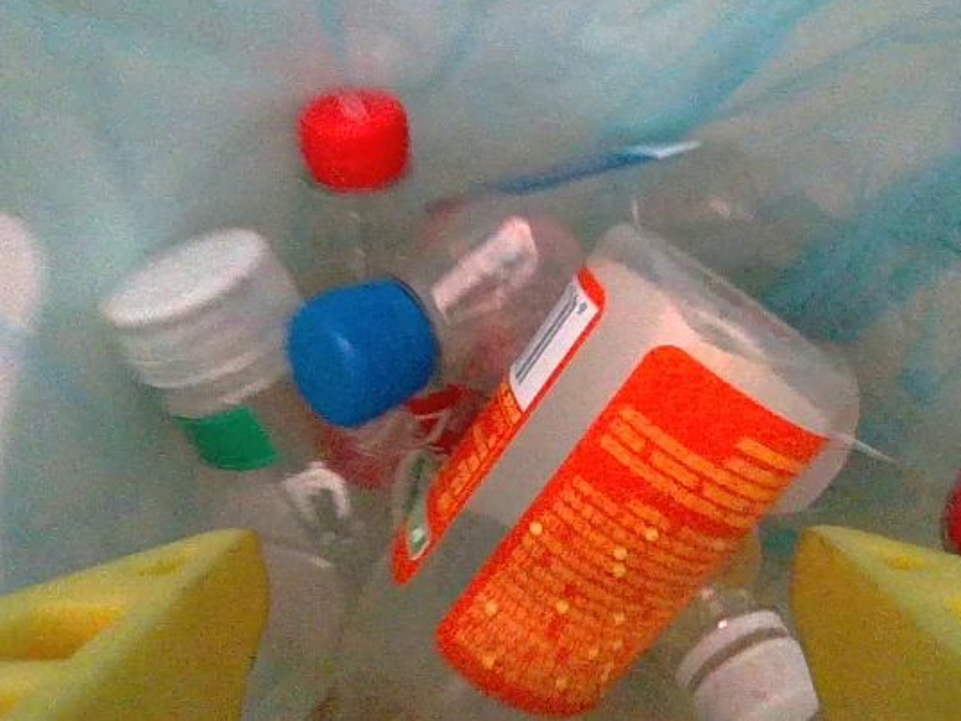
The blue liner doesn't move. Which way, right or left, does the white cap @ (203, 306) need to travel in the image to reach it?
[1] left
[2] right
[2]
in this photo, which way does the white cap @ (203, 306) have to slide to end up at the orange-labelled bottle: right or left?
[1] right
[2] left
[1]
With the white cap @ (203, 306) as reference, pick right or left: where is the blue cap @ (360, 351) in the image?
[1] right
[2] left
[1]
In this photo, which way must the blue cap @ (360, 351) travel vertically to reach the blue liner: up or down?
[1] down
[2] up
[2]
The white cap @ (203, 306) doesn't move. Which direction in the frame, up or down, does the blue liner have to travel to reach it?
[1] up
[2] down
[2]
Would the fingertips move past the white cap @ (203, 306) with the gripper advancing 10 cm?
[1] No
[2] Yes
[2]
Which direction on screen, down or up, brings the blue liner to the orange-labelled bottle?
[1] down
[2] up
[1]
